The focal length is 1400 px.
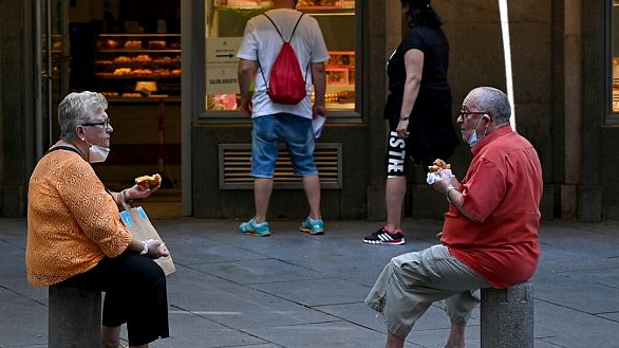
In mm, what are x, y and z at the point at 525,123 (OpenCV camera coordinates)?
(1810, -425, 11745)

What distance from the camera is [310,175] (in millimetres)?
11070

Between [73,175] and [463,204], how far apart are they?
1.83 metres

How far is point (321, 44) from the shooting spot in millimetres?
11101

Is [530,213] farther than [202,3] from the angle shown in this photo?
No

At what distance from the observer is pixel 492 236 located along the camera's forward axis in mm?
6631

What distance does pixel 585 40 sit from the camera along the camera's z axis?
1163 cm

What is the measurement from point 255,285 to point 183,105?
3.07m

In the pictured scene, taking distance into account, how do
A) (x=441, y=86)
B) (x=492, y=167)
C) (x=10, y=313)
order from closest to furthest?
(x=492, y=167), (x=10, y=313), (x=441, y=86)

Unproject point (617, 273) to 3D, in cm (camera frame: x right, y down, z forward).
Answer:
(213, 69, 968)

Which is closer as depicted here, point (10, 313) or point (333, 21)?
point (10, 313)

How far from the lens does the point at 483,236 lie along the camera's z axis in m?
6.64

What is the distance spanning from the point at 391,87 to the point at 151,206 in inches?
122

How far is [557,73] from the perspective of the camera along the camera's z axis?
11722mm

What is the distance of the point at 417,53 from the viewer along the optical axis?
10.4 m

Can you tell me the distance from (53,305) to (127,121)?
9601 millimetres

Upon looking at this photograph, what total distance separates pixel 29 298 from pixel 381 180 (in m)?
3.90

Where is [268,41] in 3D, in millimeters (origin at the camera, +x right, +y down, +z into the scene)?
(-320, -1040, 11038)

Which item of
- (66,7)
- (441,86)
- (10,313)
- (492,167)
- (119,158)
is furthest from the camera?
(119,158)

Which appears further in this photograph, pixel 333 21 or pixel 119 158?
pixel 119 158

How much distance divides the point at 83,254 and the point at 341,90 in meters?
5.61

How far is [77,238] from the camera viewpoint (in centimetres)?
666

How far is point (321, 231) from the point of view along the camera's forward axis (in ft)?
36.5
